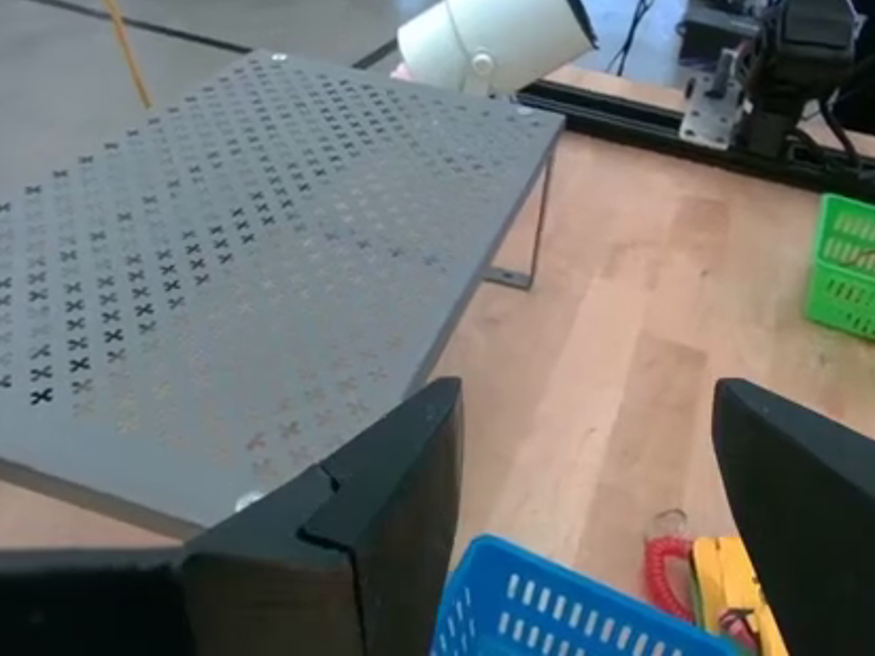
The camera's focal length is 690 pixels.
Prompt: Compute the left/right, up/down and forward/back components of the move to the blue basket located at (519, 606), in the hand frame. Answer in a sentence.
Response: Getting the fingertips onto the blue basket located at (519, 606) requires moving 14 millimetres left, 175 millimetres down and 131 millimetres forward.

